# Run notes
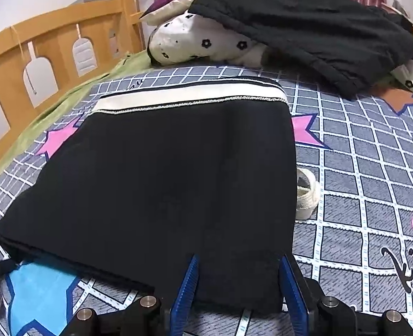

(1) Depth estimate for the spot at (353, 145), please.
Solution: 0.244 m
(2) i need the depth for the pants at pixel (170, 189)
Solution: 0.178 m
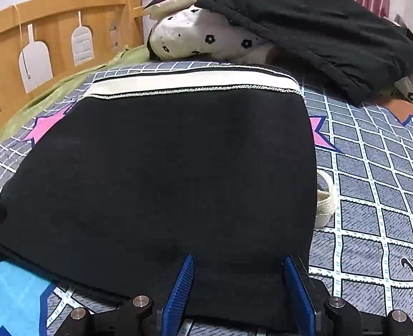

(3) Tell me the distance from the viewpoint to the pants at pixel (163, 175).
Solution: 0.157 m
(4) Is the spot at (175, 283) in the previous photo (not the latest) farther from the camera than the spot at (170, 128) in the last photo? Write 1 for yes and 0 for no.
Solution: 0
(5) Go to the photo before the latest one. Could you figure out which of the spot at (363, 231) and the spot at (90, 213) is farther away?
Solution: the spot at (90, 213)
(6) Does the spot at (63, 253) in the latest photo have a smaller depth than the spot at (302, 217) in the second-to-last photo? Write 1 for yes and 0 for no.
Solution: 1
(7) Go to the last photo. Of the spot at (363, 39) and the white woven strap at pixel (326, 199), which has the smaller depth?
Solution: the white woven strap at pixel (326, 199)
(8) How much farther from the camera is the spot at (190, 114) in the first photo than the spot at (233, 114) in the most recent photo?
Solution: 0.060 m
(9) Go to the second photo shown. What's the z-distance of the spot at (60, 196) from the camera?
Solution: 0.159 m
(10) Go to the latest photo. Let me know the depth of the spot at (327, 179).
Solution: 0.165 m
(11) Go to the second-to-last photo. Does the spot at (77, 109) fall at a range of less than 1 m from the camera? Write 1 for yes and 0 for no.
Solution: 1
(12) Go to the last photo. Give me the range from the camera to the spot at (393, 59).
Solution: 0.291 m
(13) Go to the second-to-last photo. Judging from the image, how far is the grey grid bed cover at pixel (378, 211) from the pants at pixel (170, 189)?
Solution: 0.195 m
